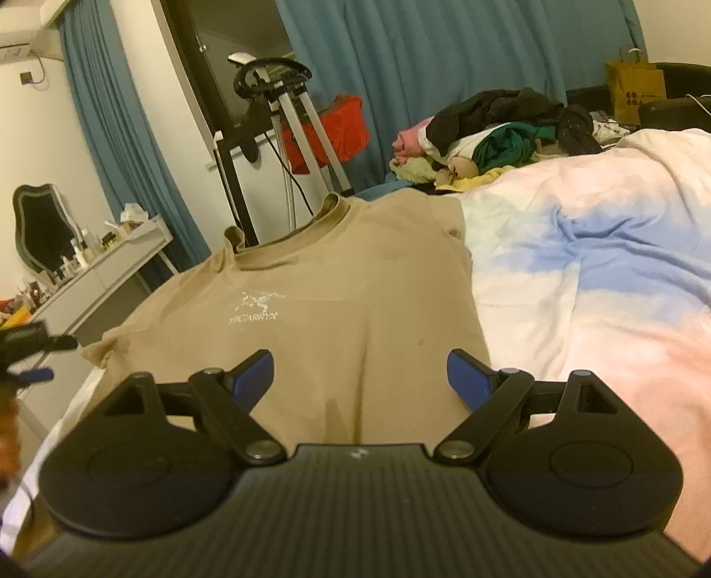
(1) Find which of pixel (x=549, y=118) and pixel (x=145, y=363) lies farther from the camera.
Solution: pixel (x=549, y=118)
(2) is pixel (x=397, y=411) behind pixel (x=389, y=135) depth-wise
Solution: no
(3) camera to pixel (x=517, y=341) distance pls
Answer in cm. Roughly is fine. Don't use digits.
Solution: twenty-two centimetres
(4) Depth reading at pixel (x=215, y=218)? Answer in cm. Roughly is fine. Don't use digits.
Solution: one hundred sixty-eight centimetres
(5) I'd like the distance from the camera to pixel (x=362, y=187). Answer in cm. Roughly is fine. Don't use digits.
Solution: one hundred thirty-eight centimetres
(6) Could you work out the distance between pixel (x=145, y=363) and pixel (x=215, y=218)? Answer in cm. Roughly is fine. Don't use digits.
Solution: one hundred forty-nine centimetres
